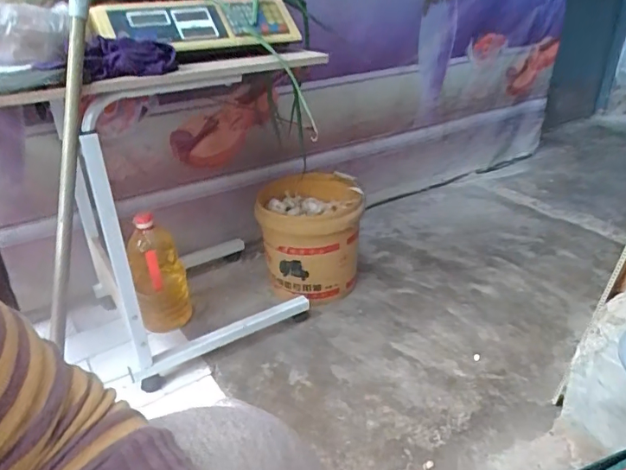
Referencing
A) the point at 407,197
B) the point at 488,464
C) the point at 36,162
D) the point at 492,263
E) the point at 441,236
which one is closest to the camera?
the point at 488,464

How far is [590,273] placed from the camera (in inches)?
46.56

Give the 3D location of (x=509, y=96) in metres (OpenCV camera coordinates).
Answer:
(0.657, -0.464, 1.646)

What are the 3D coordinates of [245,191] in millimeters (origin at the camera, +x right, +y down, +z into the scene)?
(-164, -105, 1188)

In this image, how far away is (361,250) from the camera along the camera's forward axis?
136.3 cm

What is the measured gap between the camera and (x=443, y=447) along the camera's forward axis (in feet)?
2.695

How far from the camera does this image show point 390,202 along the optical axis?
1.549m

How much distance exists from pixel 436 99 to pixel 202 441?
1339 mm

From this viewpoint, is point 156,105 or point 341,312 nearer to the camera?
point 156,105

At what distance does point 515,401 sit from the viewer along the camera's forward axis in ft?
2.930

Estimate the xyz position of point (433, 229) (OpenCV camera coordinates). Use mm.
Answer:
(356, -17, 1454)

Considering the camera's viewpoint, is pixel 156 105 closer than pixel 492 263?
Yes

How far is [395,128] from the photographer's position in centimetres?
145.7

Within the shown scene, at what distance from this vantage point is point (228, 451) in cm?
31.4

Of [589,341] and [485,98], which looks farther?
[485,98]

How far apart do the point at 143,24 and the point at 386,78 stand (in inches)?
29.30

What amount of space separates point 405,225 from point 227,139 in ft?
1.888

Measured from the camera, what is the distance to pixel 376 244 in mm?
1373

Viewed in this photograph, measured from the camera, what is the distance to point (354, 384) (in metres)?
0.951

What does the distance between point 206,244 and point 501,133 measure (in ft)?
3.598

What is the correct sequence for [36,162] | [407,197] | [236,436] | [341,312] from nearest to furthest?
[236,436] → [36,162] → [341,312] → [407,197]

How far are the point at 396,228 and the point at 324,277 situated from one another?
39.5 centimetres

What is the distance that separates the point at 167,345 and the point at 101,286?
30.8 centimetres
